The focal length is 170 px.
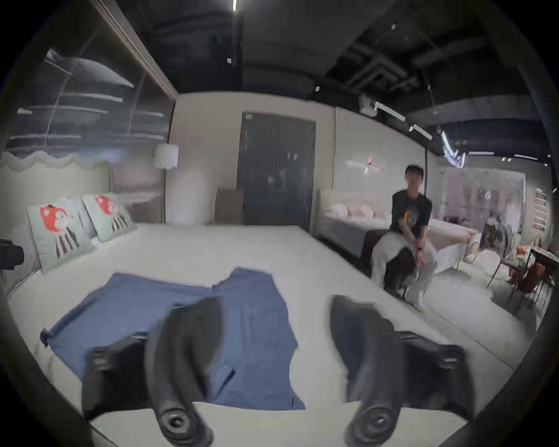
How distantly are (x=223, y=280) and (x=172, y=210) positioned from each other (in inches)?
110.66

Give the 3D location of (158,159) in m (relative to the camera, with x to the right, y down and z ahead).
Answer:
(-1.659, -0.897, 1.758)

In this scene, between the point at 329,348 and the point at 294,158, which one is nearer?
the point at 329,348

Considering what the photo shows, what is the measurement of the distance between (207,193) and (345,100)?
359.0 cm

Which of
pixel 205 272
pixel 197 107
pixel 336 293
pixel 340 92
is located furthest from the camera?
pixel 340 92

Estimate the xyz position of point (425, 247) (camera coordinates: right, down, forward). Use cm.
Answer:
(126.0, 20.2, 105.9)

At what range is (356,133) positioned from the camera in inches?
120.49

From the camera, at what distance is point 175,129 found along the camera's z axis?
2359mm

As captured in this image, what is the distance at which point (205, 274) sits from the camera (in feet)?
1.852

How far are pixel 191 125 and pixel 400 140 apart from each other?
5021mm

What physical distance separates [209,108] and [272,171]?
1.762 meters

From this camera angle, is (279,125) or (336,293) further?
(279,125)

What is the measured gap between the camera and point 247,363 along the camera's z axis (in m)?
0.241

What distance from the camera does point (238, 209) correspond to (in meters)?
2.047

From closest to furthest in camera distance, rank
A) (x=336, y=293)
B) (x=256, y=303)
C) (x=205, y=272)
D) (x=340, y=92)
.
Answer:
(x=256, y=303) < (x=336, y=293) < (x=205, y=272) < (x=340, y=92)

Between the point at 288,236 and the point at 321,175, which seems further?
the point at 321,175

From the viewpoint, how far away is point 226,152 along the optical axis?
2679 mm

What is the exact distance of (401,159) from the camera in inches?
135.13

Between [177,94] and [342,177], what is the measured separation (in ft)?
12.412

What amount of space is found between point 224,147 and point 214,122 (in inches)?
21.95

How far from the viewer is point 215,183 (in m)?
2.747

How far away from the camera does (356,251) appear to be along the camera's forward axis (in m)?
1.922

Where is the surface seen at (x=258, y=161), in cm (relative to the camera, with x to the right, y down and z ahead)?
(-38.3, -114.7, 283.8)
